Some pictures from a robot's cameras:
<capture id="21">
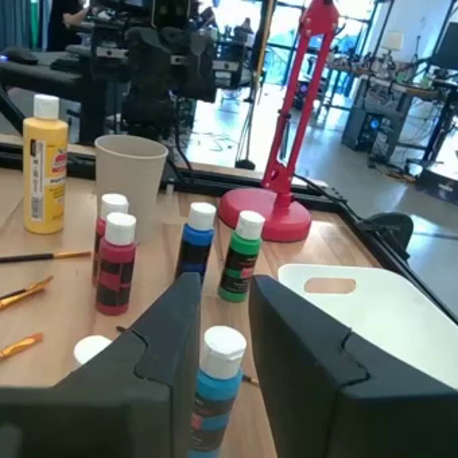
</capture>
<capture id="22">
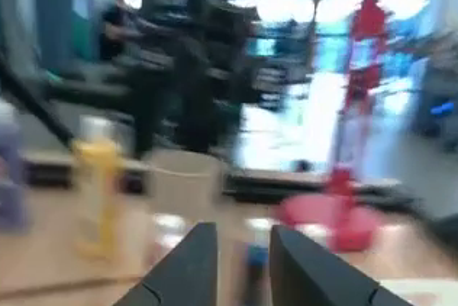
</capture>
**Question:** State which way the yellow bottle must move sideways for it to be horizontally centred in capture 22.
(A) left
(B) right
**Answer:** B

